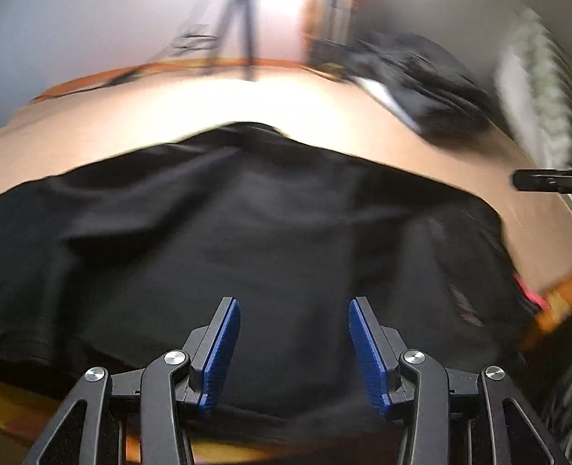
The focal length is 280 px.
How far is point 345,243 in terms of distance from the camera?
0.217m

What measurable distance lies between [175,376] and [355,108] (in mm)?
439

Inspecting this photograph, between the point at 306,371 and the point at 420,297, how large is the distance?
0.096 meters

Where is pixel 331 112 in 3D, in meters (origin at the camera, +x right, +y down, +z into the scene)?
(0.067, -0.177, 0.385)

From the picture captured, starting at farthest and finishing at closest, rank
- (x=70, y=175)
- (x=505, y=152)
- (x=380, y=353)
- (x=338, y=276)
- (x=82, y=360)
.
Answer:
1. (x=505, y=152)
2. (x=70, y=175)
3. (x=338, y=276)
4. (x=82, y=360)
5. (x=380, y=353)

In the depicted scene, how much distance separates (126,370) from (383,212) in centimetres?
23.7

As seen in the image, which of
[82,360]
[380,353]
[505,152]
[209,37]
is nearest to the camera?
[380,353]

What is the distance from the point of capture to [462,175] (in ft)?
1.099

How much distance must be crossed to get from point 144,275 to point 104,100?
1.202 feet

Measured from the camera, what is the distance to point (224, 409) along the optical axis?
0.133 m

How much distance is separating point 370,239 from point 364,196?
0.050 m

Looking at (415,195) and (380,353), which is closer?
(380,353)

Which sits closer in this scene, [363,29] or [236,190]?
[236,190]

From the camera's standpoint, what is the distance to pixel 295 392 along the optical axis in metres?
0.145

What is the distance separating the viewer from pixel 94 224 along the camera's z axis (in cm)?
19.8

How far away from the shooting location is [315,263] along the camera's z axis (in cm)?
20.1

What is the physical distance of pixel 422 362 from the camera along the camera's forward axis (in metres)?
0.070

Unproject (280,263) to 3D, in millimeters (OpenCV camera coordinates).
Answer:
(-4, 22, 198)

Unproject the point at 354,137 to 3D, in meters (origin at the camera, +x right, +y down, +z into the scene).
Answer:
(0.088, -0.123, 0.344)

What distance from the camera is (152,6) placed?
0.375 meters

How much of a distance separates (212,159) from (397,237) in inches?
7.02

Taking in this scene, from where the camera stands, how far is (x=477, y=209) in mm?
234

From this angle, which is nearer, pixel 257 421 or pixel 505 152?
pixel 257 421
